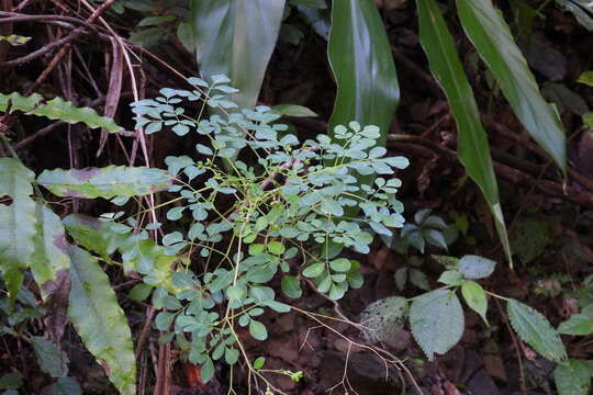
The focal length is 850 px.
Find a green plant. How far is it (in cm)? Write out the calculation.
Position in the image: (260, 216)
Opposite edges: (188, 357), (353, 122)
Size in the image = √((353 - 188)² + (357 - 122)²) = 287 px
Actual size ≈ 34.7 cm
Depth = focal length · actual size / size in the image = 850 · 34.7 / 287 = 102.8 cm
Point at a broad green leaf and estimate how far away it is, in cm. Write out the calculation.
Position in the image: (105, 181)
Opposite edges: (38, 182), (171, 180)
Size in the image = √((171 - 38)² + (182 - 180)²) = 133 px
Actual size ≈ 15.7 cm
Depth = focal length · actual size / size in the image = 850 · 15.7 / 133 = 100.3 cm
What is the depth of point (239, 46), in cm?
121.8
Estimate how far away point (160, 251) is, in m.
0.997
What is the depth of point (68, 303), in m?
0.983
